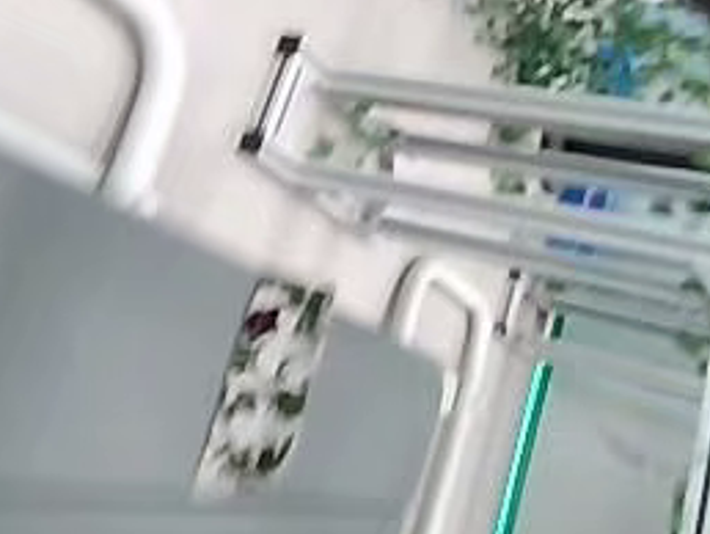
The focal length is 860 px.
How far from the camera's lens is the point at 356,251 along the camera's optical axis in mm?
1348

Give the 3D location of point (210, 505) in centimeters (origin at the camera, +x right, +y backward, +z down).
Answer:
(-7.7, -49.1, 12.8)

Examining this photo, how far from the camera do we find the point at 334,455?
60.3 cm

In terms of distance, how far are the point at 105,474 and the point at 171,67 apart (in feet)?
1.794

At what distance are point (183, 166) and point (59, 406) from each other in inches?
24.52

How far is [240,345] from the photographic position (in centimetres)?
49.5

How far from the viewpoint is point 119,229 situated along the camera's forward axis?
408mm

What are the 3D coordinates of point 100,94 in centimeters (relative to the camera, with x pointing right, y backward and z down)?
(-24.3, -84.8, -16.7)

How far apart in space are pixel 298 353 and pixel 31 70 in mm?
412

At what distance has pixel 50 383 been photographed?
383mm

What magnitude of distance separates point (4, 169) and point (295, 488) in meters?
0.296

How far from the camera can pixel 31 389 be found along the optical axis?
0.375m

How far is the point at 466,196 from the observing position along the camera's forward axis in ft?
3.587

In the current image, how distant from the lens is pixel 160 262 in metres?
0.432

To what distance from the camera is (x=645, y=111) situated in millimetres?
1029

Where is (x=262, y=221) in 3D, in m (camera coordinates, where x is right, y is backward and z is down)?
(-0.118, -1.127, -0.060)
